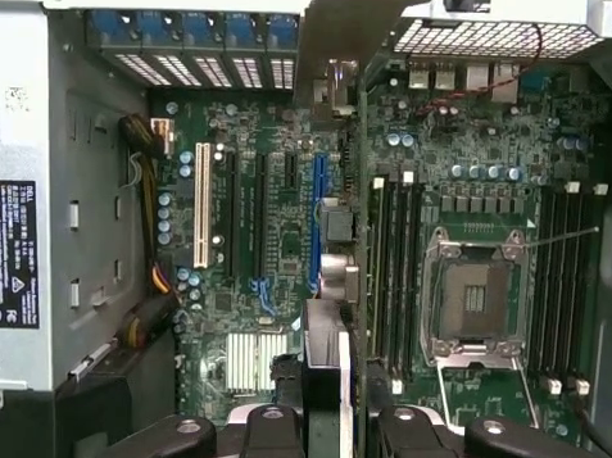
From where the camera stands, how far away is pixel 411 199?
0.358m

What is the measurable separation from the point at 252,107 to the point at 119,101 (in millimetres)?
93

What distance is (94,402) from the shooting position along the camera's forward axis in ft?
0.782

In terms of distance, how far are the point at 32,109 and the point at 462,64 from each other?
25.7cm

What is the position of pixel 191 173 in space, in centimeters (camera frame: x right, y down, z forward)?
(-8.0, -3.9, 35.2)

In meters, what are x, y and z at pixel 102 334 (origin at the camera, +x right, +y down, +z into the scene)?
(-0.113, 0.058, 0.277)

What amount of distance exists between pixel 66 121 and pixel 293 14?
0.113m

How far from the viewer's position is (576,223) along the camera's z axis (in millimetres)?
364

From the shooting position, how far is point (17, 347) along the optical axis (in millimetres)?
218

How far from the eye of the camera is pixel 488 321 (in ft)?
1.214

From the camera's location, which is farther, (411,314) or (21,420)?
(411,314)

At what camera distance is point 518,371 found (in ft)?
1.178

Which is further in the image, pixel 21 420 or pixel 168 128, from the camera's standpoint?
pixel 168 128

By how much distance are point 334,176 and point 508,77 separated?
131 millimetres

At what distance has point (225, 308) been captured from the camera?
0.364 meters

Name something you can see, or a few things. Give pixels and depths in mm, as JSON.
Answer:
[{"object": "CPU socket", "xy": [472, 298], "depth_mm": 369}, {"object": "gpu", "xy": [327, 364], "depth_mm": 125}, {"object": "motherboard", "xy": [262, 288], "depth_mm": 355}]

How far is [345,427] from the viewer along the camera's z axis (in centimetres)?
12.1

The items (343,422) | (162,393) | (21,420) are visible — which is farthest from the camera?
(162,393)
